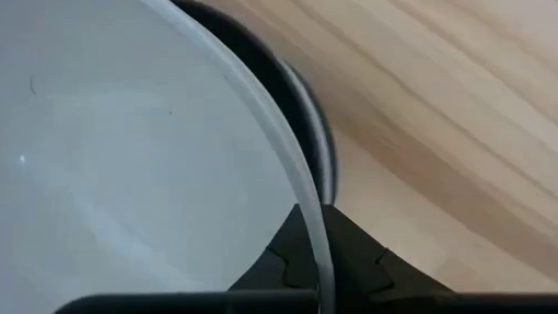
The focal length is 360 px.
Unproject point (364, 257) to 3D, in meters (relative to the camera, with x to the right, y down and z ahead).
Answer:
(0.017, 0.020, 0.070)

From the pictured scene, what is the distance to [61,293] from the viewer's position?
0.508 ft

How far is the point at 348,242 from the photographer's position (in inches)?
3.07

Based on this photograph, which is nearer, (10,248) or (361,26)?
(10,248)

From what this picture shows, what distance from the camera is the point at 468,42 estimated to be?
22.9cm

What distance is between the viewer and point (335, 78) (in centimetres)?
25.1

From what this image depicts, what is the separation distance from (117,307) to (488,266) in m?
0.261

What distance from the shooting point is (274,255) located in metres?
0.071

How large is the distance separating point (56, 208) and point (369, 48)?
20.7 centimetres

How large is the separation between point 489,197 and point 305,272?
216mm

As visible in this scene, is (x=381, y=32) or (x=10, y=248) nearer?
(x=10, y=248)

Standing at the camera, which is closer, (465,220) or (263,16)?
(465,220)

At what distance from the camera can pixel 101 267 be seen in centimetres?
15.6

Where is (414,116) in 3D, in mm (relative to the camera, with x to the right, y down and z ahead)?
(93, -28, 240)

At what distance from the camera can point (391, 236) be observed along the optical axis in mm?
248

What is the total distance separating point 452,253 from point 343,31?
0.172 m

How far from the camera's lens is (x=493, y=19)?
22.5cm

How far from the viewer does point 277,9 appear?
258 mm

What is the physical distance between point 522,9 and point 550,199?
0.124m

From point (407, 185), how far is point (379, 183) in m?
0.019

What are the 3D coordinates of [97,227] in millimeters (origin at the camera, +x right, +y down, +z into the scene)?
(-79, 31, 156)
